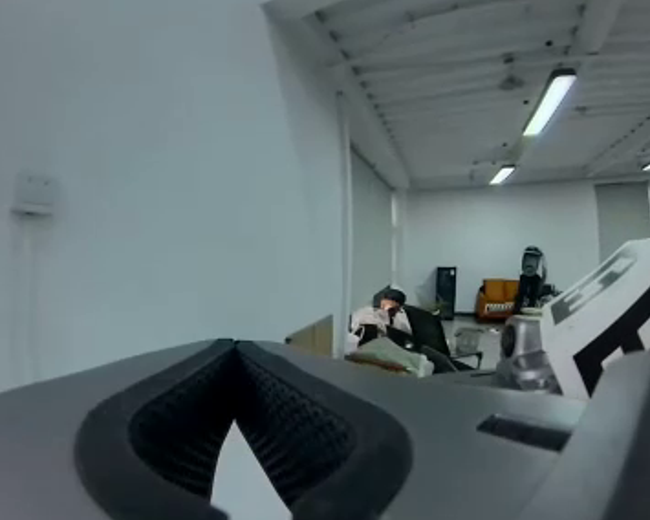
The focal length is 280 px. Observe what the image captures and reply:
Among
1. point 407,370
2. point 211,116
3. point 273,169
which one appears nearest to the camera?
point 211,116

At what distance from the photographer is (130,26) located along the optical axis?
0.44 m

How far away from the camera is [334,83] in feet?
6.19

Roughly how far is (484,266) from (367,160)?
11.784 feet

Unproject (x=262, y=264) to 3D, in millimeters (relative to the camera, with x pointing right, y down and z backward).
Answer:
(-247, 22, -1112)

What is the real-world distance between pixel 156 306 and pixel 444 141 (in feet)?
13.27

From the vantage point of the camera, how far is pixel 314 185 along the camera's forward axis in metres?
1.55

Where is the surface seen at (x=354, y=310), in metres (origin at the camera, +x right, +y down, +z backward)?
(0.318, 0.537, -3.110)

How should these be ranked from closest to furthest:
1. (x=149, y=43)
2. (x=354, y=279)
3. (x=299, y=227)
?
(x=149, y=43), (x=299, y=227), (x=354, y=279)

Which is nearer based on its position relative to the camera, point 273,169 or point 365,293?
point 273,169

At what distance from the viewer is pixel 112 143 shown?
473mm

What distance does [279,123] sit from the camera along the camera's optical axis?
1.18 metres

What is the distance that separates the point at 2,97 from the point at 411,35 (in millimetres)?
2251

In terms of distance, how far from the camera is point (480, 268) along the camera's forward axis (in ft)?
18.39

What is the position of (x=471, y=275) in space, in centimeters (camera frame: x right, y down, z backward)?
(289.6, 36.3, -564.1)

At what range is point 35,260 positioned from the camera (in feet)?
1.15

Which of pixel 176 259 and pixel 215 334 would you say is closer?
pixel 176 259

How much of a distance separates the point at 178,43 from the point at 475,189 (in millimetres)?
6034

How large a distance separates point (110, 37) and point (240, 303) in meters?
0.95

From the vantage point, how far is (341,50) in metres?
1.76

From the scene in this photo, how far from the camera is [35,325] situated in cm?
36.1

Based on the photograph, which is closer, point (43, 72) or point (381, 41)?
point (43, 72)

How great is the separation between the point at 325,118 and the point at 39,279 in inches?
70.16
